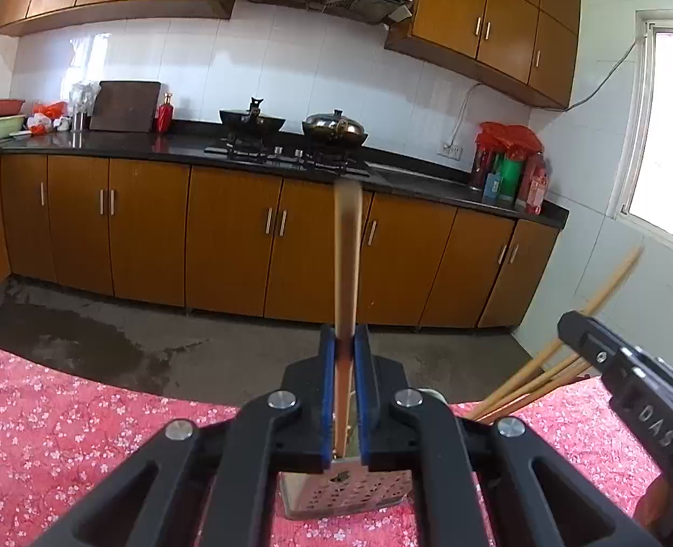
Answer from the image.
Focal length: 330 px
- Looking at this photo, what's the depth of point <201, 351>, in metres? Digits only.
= 1.32
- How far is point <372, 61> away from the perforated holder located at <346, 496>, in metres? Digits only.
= 1.94
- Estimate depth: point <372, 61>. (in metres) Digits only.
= 1.59
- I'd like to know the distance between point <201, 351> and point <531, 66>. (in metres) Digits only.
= 2.24
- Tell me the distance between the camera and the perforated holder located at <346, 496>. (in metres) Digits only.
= 0.26
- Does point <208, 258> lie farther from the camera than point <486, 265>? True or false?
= False
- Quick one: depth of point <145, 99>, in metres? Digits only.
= 1.41
